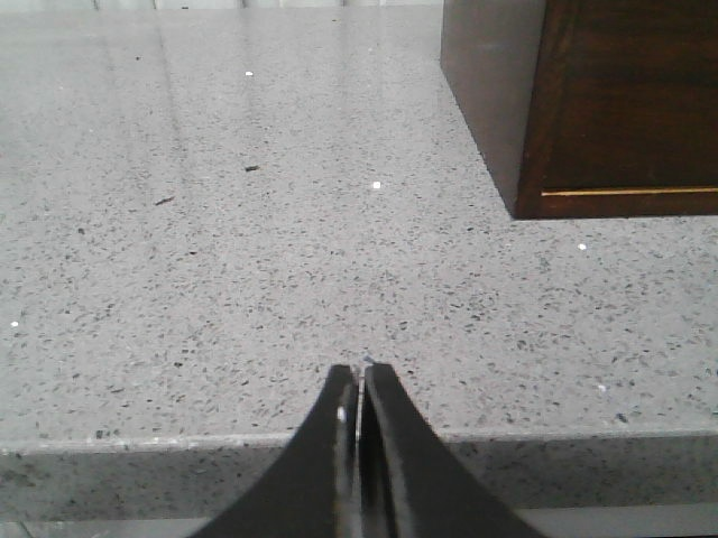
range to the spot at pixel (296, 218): 27.3 cm
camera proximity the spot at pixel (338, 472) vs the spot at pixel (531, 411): the spot at pixel (338, 472)
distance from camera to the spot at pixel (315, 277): 23.2 cm
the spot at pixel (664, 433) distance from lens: 16.6 cm
